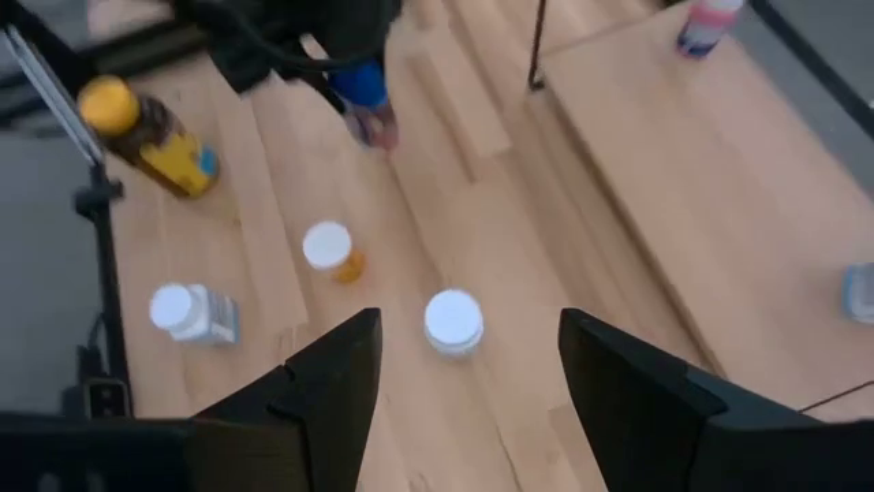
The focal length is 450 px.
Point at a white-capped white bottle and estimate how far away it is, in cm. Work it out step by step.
Location: (195, 313)
Edge pixels: (150, 311), (237, 316)
Span in pixels = √((237 − 150)² + (316 − 311)²) = 87 px
Actual span ≈ 8.3 cm
Depth = focal length × actual span ÷ span in pixels = 450 × 8.3 ÷ 87 = 42.9 cm
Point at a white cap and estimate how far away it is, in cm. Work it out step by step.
Location: (325, 239)
Edge pixels: (303, 245), (350, 245)
Span in pixels = 350 − 303 = 47 px
Actual span ≈ 4.4 cm
Depth = focal length × actual span ÷ span in pixels = 450 × 4.4 ÷ 47 = 42.1 cm
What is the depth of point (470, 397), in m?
0.415
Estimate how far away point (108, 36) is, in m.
0.615
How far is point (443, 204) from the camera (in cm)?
48.7
